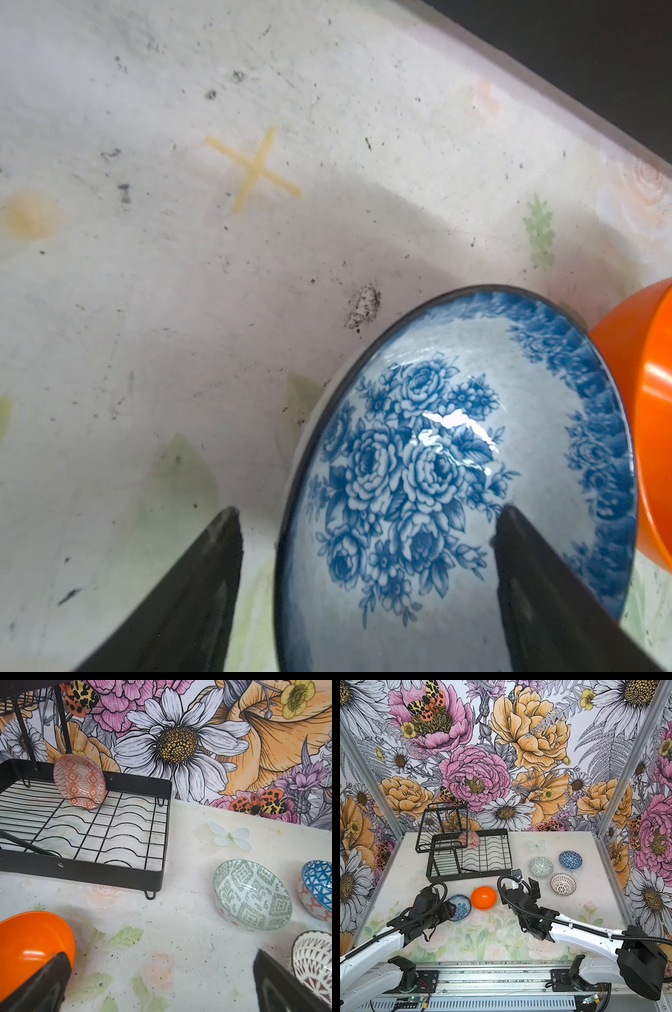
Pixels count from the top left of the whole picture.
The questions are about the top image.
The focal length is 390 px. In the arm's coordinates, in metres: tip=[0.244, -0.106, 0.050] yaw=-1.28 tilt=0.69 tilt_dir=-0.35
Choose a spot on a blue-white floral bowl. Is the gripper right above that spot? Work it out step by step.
Blue-white floral bowl: at (431, 443)
Where the gripper would land: (331, 491)
Gap right in the image: about 0.040 m
Gap up in the image: about 0.009 m
Image right, in the arm's axes = (cos(yaw), sin(yaw)) = (cos(-1.28), sin(-1.28)) = (0.287, -0.958)
Image up, in the arm's axes = (-sin(yaw), cos(yaw)) = (0.958, 0.287)
Move = gap right * image right + gap up * image up = 0.040 * (0.287, -0.958) + 0.009 * (0.958, 0.287) = (0.020, -0.036) m
Goal = tip + move = (0.244, -0.106) + (0.020, -0.036) = (0.264, -0.142) m
Length of the move = sqrt(0.020^2 + (-0.036)^2) = 0.041 m
Lined up (within 0.02 m)? 0.041 >= 0.02, so no
